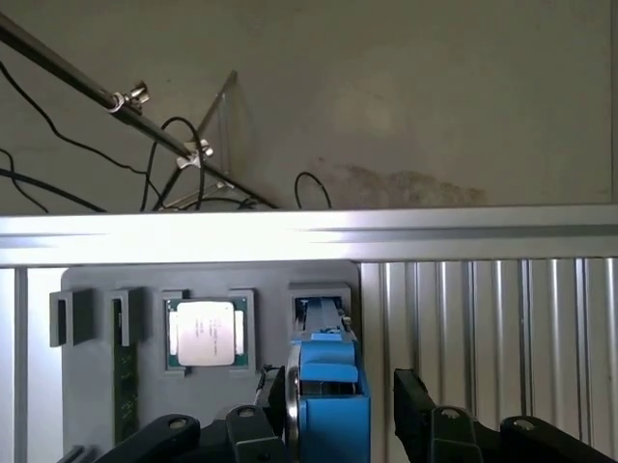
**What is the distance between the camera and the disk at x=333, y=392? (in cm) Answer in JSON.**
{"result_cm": 11.1}

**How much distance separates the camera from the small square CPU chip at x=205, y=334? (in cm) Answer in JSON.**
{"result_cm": 24.6}

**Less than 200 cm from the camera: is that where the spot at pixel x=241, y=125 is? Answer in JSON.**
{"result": true}

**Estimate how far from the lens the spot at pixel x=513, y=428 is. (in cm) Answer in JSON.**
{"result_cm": 9.1}

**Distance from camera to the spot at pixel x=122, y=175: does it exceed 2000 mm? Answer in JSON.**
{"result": false}

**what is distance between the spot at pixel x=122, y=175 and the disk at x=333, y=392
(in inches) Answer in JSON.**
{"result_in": 46.6}

